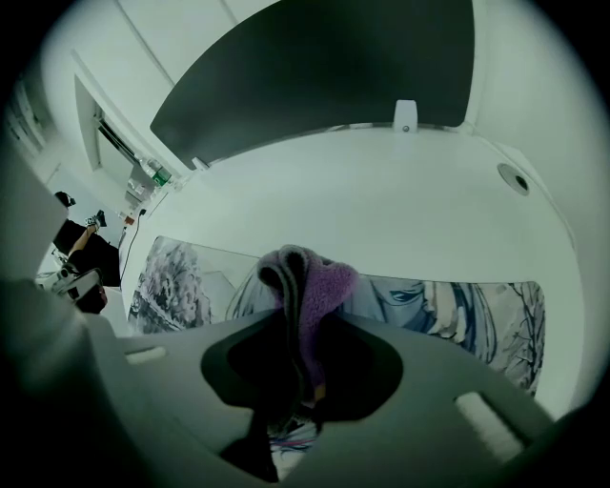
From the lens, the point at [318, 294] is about 0.09 metres away.
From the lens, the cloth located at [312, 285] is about 0.09 metres away.
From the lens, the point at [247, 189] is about 0.25 metres away.
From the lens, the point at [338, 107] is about 0.20 metres away.
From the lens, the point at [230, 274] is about 0.17 metres away.
